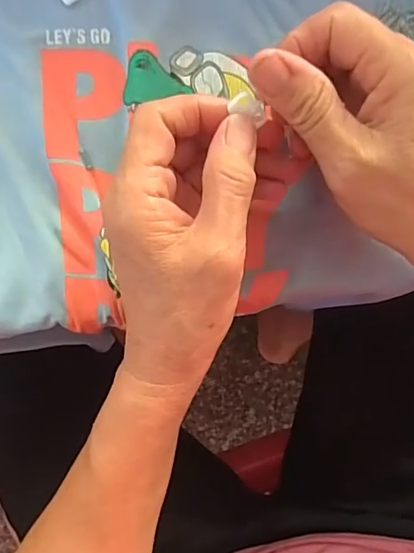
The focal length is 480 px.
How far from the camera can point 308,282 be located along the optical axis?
292mm

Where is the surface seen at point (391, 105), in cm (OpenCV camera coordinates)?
(7.6, -7.0, 20.4)

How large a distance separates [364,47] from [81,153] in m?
0.155

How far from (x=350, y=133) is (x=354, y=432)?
27.2 cm

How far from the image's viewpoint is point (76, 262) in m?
0.272

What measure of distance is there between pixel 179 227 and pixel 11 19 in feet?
0.549

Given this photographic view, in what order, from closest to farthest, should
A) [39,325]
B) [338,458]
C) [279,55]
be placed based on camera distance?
[279,55], [39,325], [338,458]

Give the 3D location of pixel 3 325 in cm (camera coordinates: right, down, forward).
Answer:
(-11.2, 2.7, 26.7)

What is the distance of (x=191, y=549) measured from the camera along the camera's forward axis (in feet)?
1.355

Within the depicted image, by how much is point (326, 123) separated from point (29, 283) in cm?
17.5

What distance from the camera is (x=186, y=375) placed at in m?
0.226

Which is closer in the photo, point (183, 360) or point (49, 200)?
point (183, 360)

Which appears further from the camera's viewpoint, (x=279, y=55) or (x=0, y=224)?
(x=0, y=224)

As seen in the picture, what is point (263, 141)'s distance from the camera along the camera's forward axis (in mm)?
244

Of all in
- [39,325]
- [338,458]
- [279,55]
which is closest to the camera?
[279,55]

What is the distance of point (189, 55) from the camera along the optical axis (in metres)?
0.285

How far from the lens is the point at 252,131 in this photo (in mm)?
224

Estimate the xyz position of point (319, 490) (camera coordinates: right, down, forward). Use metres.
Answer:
(0.095, 0.181, 0.398)

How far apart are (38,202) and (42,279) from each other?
0.043 metres

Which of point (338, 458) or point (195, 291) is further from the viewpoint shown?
point (338, 458)

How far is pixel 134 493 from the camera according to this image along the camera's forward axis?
0.246m

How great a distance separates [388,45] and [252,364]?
65.6cm

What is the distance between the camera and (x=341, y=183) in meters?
0.214
